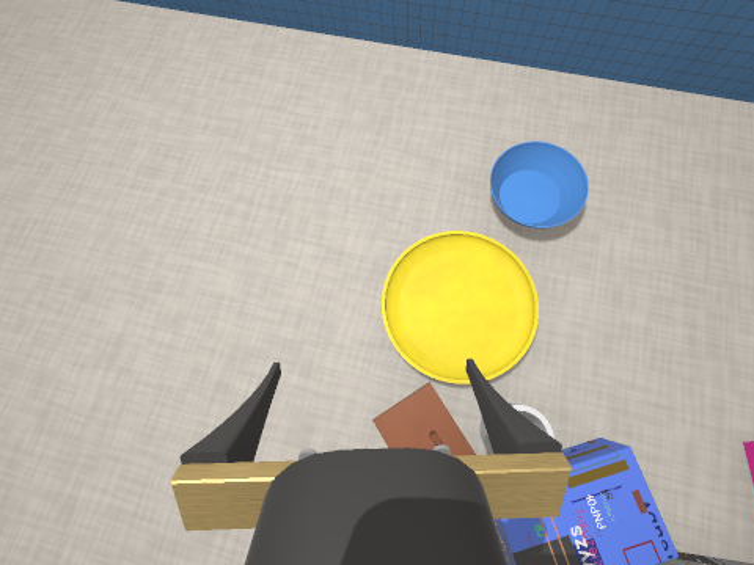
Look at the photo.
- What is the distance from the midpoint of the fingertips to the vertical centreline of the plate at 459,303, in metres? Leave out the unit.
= 0.089
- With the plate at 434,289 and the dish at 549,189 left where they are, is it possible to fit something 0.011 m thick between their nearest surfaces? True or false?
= true
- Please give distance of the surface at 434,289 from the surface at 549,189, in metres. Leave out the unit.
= 0.161
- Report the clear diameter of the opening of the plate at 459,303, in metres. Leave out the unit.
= 0.138
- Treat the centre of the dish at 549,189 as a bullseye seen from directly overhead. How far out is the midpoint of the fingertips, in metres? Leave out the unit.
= 0.227
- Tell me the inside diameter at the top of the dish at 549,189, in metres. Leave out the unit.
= 0.090
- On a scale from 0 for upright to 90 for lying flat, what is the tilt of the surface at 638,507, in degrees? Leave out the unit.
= 90
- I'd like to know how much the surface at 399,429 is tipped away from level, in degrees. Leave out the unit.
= 0
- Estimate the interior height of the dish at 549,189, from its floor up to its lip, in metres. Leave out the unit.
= 0.026
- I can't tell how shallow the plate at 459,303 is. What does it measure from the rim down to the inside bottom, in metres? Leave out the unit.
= 0.011
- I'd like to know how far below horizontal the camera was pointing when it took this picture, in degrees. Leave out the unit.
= 74
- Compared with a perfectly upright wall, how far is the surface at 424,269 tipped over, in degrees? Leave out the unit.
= 89
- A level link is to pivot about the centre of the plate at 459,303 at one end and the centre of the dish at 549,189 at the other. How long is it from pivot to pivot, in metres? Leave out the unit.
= 0.139
